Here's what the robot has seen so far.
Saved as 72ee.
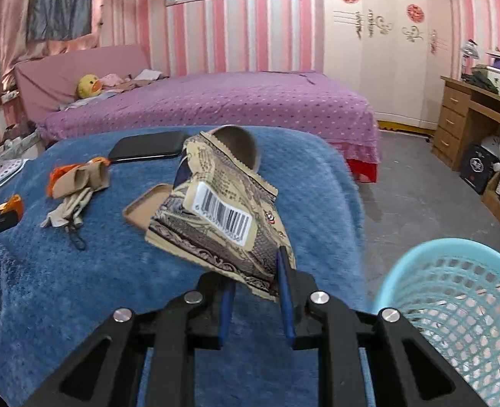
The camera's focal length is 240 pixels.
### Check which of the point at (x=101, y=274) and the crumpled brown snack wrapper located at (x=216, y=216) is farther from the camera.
The point at (x=101, y=274)

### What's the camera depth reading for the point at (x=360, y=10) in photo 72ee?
150 cm

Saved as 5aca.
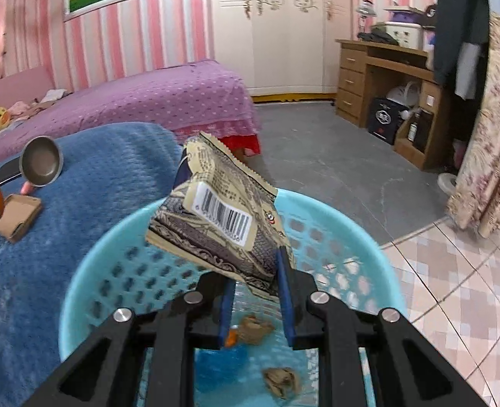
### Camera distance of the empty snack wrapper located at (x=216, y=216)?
8 cm

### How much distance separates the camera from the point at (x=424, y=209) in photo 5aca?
92 cm

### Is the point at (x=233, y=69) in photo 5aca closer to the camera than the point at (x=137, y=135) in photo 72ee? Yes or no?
No

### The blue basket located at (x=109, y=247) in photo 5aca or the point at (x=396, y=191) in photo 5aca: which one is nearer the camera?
The blue basket located at (x=109, y=247) in photo 5aca

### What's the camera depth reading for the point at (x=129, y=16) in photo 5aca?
185 cm

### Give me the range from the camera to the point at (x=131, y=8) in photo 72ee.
201 cm

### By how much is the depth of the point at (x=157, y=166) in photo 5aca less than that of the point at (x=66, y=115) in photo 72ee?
74 cm

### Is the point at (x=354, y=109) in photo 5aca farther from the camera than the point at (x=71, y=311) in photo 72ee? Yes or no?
Yes

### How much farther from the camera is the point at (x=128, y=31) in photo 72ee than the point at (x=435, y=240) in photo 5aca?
137 cm

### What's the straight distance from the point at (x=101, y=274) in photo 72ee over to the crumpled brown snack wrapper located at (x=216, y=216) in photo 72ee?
18 cm

